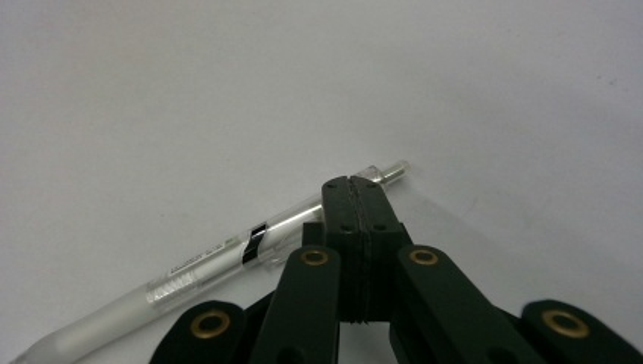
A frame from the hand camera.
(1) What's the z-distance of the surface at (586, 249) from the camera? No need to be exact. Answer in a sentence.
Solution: From where the picture was taken, the surface at (586, 249) is about 0.11 m away.
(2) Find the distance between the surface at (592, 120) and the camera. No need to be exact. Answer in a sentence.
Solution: From the viewpoint of this photo, the surface at (592, 120) is 0.13 m away.
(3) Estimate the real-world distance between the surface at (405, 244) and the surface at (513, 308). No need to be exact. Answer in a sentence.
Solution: The 3D distance between the surface at (405, 244) and the surface at (513, 308) comes to 0.06 m.
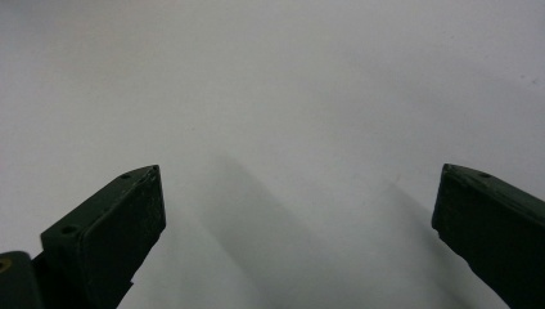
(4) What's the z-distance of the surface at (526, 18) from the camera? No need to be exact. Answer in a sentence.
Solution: From where the picture was taken, the surface at (526, 18) is about 0.14 m away.
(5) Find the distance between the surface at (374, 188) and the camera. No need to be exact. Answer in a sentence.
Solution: From the viewpoint of this photo, the surface at (374, 188) is 0.11 m away.
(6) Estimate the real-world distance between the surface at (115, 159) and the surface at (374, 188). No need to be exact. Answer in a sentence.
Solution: The 3D distance between the surface at (115, 159) and the surface at (374, 188) comes to 0.12 m.
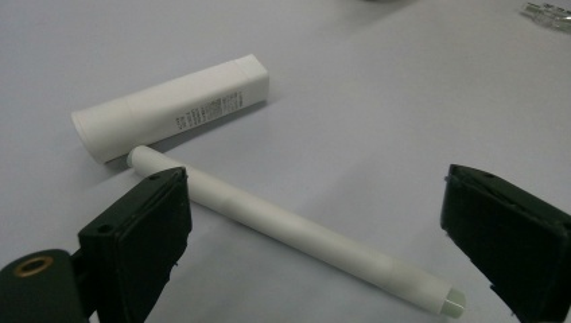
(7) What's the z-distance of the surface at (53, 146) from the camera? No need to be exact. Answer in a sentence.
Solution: From where the picture was taken, the surface at (53, 146) is about 0.14 m away.
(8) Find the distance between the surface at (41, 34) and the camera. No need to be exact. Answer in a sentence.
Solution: From the viewpoint of this photo, the surface at (41, 34) is 0.18 m away.
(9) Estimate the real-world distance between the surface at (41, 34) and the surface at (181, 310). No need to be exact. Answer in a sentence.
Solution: The 3D distance between the surface at (41, 34) and the surface at (181, 310) comes to 0.19 m.
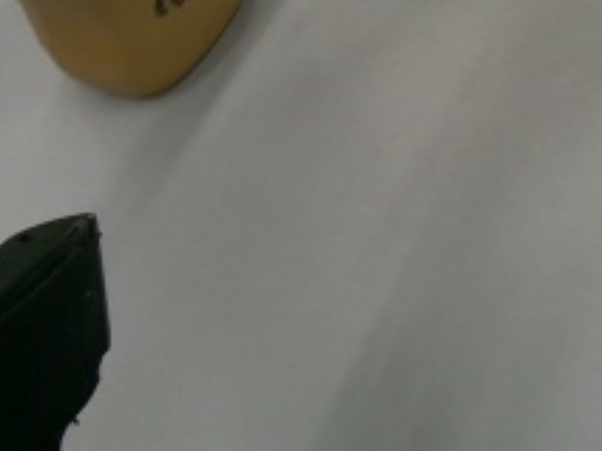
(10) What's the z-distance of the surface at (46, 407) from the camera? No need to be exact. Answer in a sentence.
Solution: From where the picture was taken, the surface at (46, 407) is about 0.07 m away.
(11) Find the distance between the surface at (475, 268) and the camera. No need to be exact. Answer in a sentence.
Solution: From the viewpoint of this photo, the surface at (475, 268) is 0.17 m away.
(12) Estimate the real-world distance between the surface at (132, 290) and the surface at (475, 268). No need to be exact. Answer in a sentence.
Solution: The 3D distance between the surface at (132, 290) and the surface at (475, 268) comes to 0.10 m.
